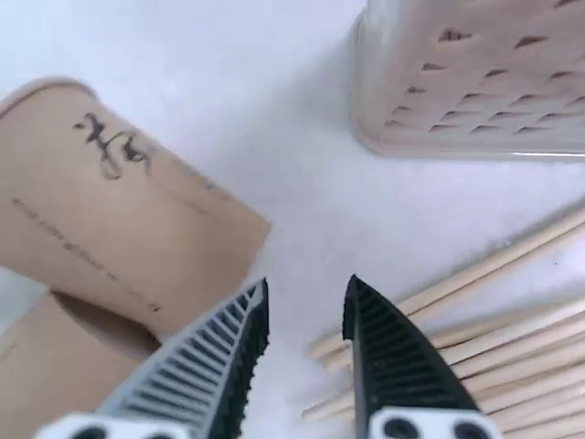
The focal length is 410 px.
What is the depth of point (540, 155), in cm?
17.3
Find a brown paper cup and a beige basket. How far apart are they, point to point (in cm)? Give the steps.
Brown paper cup: at (112, 223), depth ~ 12.4 cm
Beige basket: at (462, 78), depth ~ 10.7 cm
Offset across the image ~ 10.4 cm
Depth offset = 12.4 - 10.7 = 1.7 cm
Total distance = sqrt(offset across the image**2 + depth offset**2) = sqrt(10.4**2 + 1.7**2) = 10.5 cm
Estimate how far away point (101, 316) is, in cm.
14.2
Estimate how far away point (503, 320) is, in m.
0.173
